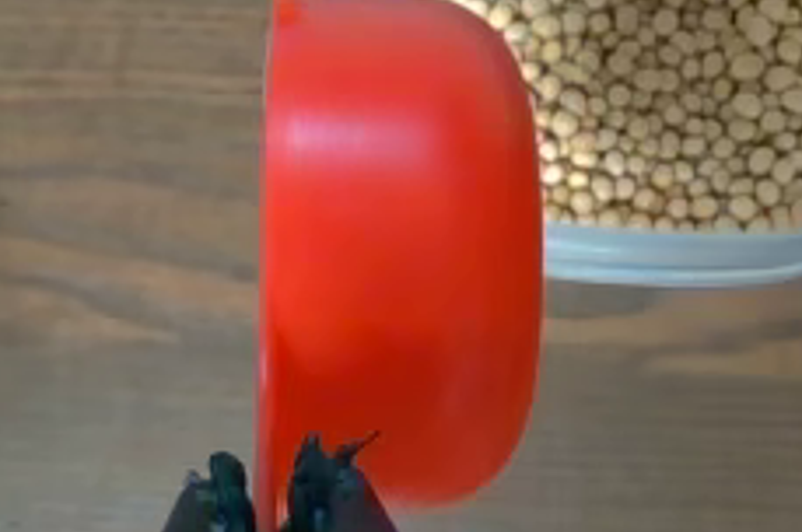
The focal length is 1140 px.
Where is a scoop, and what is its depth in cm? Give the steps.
Position in the image: (404, 148)
Edge pixels: (264, 263), (540, 272)
Size in pixels = sqrt((540 - 264)^2 + (272 - 263)^2) = 276 px
Physical size: about 2.7 cm
Distance from the camera = focal length * physical size / size in pixels = 1140 * 2.7 / 276 = 11.2 cm
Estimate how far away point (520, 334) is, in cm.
10.8
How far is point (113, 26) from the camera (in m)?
0.39
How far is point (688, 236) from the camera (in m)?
0.27
